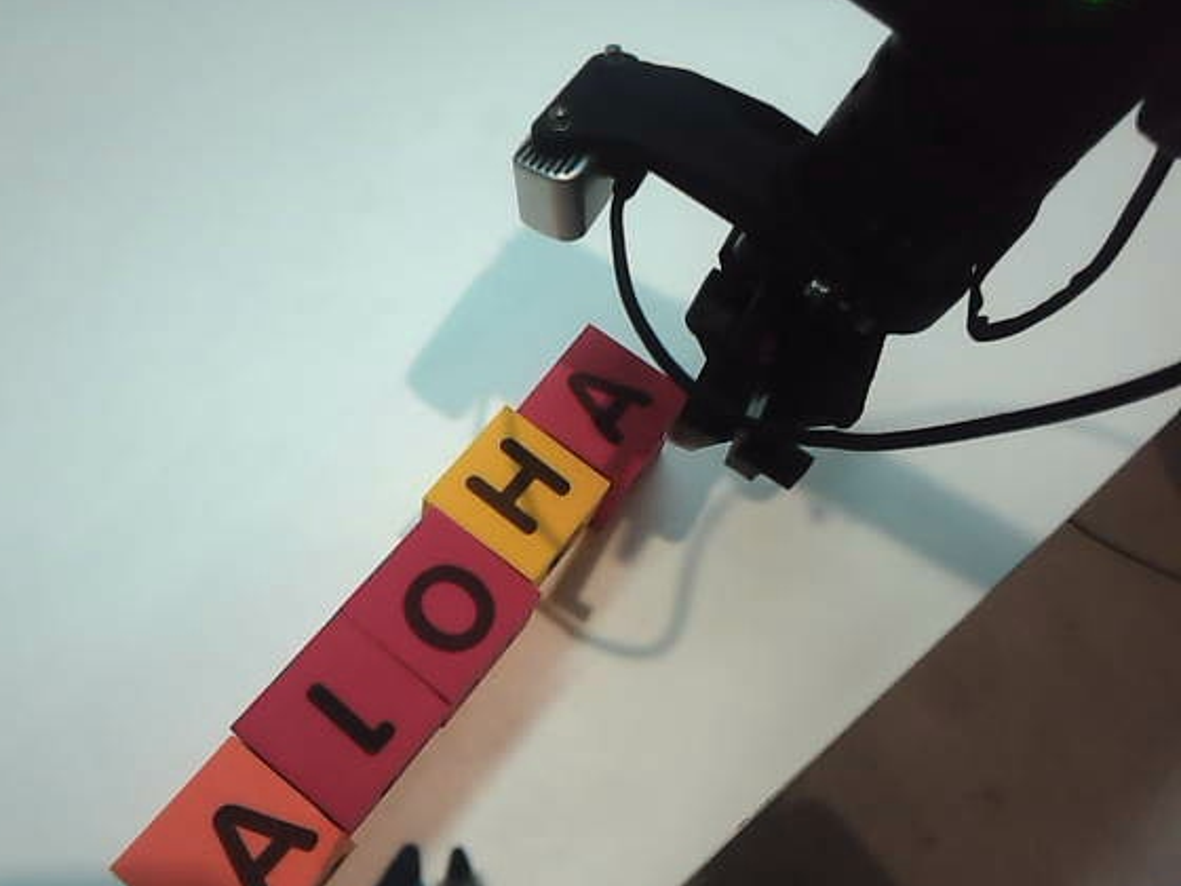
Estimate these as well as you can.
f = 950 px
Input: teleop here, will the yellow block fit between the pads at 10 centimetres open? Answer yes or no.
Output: Yes
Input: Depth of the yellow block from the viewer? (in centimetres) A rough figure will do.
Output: 35 centimetres
